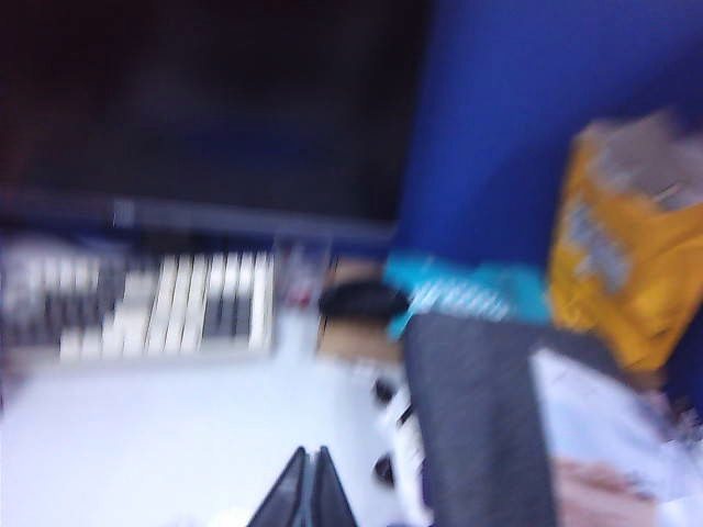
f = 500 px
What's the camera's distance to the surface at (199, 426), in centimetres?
57.0 cm

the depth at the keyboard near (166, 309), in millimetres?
642 mm

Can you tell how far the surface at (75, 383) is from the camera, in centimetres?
60.1 cm

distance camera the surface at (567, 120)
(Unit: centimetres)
60.4 cm

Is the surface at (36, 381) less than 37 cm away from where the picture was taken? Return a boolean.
false

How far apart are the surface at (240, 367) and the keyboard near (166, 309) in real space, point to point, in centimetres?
12.1 cm

